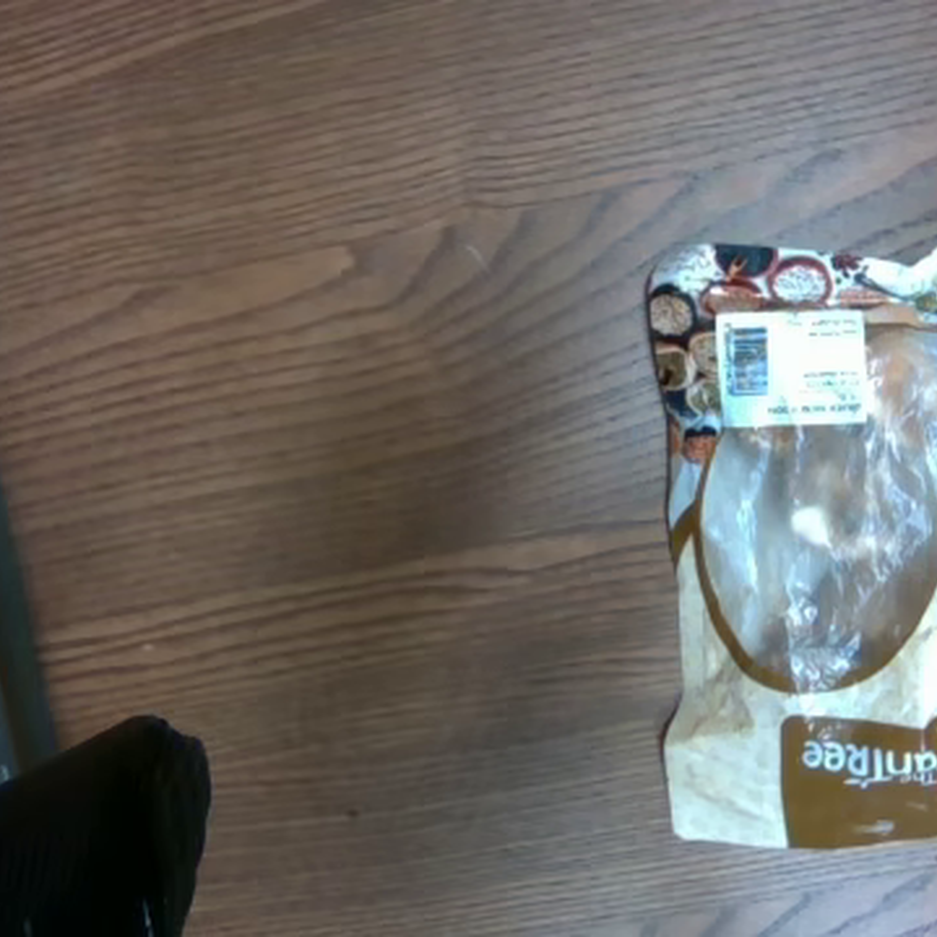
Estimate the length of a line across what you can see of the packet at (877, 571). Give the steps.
Real size ≈ 20.6 cm
Edges: (874, 259), (880, 842)
Size in pixels = sqrt((880 - 874)^2 + (842 - 259)^2) = 583 px
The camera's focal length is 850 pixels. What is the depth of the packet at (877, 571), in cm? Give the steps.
Distance = focal length * real size / size in pixels = 850 * 20.6 / 583 = 30.0 cm
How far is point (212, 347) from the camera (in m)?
0.322
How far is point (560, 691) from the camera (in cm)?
32.9
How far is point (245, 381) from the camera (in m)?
0.322
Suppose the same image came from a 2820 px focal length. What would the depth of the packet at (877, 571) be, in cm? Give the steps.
Distance = focal length * real size / size in pixels = 2820 * 20.6 / 583 = 99.6 cm
